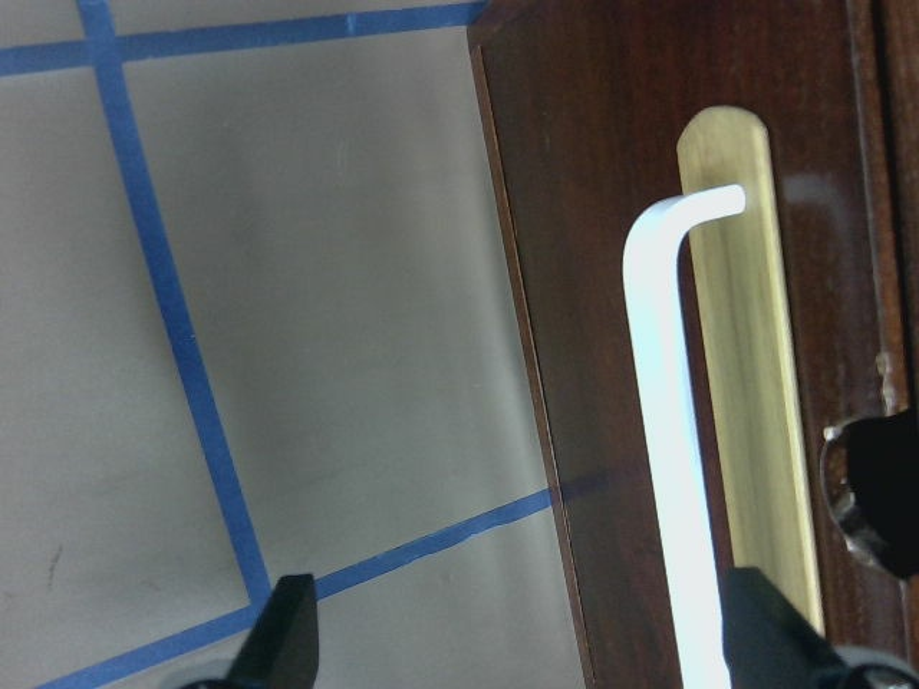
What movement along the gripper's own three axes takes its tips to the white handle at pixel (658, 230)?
3.5 cm right / 8.5 cm up / 1.1 cm forward
